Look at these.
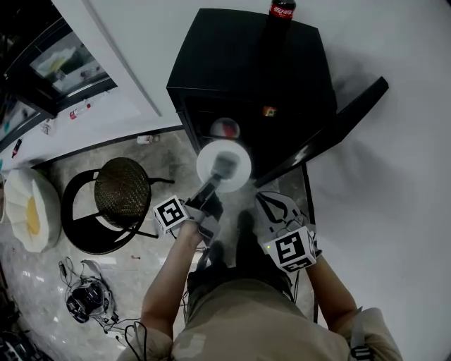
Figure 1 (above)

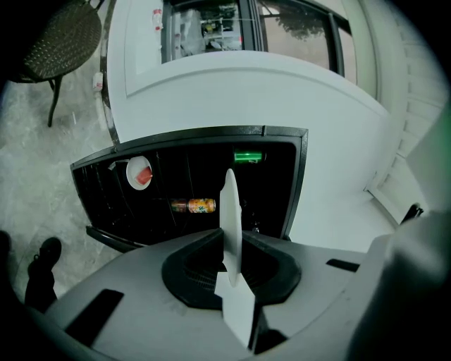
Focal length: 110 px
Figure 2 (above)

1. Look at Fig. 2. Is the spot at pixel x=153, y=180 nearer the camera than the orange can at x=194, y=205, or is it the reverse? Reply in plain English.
The orange can at x=194, y=205 is closest.
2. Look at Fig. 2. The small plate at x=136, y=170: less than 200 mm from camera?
No.
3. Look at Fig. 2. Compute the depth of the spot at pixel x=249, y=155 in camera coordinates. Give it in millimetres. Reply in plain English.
Close to 351 mm.
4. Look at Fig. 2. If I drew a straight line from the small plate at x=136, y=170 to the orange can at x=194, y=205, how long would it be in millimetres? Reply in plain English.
Close to 290 mm.
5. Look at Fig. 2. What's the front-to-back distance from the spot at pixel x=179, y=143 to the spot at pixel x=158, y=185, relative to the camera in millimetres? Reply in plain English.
By about 315 mm.
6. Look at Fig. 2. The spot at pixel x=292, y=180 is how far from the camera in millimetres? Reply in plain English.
242 mm from the camera.
